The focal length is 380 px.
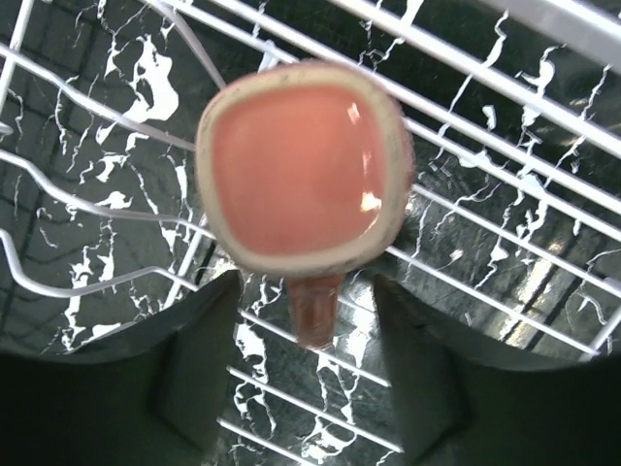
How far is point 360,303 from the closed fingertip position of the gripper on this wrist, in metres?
0.061

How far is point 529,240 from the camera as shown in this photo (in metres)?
0.188

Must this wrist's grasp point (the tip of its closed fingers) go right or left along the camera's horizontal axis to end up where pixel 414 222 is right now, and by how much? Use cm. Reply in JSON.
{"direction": "right", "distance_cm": 5.4}

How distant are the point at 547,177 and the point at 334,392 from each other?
158 millimetres

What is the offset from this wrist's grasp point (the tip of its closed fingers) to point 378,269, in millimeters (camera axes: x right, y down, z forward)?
(37, -2, 48)

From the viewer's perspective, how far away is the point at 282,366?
0.212 meters

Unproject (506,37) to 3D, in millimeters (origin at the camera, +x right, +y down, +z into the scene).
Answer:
(89, -91, 171)

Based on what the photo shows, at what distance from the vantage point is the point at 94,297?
0.695 ft

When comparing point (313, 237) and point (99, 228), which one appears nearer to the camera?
point (313, 237)

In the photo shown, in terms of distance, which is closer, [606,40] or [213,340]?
[213,340]

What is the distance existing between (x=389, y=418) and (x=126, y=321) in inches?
6.27

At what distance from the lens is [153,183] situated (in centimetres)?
19.7

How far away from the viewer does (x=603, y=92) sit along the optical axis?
0.567 feet

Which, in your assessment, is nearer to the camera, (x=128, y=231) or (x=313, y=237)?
(x=313, y=237)

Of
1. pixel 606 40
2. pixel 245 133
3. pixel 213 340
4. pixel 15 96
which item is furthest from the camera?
pixel 15 96

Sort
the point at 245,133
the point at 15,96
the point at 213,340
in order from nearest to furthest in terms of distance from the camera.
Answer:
1. the point at 245,133
2. the point at 213,340
3. the point at 15,96

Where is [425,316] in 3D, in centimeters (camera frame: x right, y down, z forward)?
(3.0, 2.1, 10.0)

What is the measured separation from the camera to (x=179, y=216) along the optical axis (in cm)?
19.9

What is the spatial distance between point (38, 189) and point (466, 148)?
224 mm

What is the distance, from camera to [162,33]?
18.2 centimetres

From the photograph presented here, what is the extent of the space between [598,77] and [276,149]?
0.176m

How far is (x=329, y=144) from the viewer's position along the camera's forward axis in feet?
0.252

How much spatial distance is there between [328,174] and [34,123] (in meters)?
0.194

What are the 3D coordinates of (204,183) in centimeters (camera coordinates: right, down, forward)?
(-2.2, -1.1, 7.9)

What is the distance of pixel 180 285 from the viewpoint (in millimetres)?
207

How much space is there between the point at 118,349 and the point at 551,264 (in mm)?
197

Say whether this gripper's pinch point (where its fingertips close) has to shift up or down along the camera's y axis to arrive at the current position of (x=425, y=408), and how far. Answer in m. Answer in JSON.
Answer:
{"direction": "down", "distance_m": 0.020}
